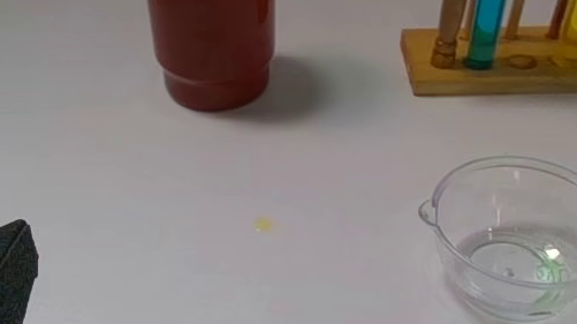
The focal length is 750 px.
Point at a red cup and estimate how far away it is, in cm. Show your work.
Pixel: (211, 54)
Opposite edges: (150, 17), (273, 17)
Size in the image = 273 − 150 = 123 px
Actual size ≈ 7.3 cm
Distance from the camera = focal length × actual size ÷ size in the image = 750 × 7.3 ÷ 123 = 44.5 cm
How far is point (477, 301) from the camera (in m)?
0.36
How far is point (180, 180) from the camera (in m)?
0.43
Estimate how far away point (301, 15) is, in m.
0.55
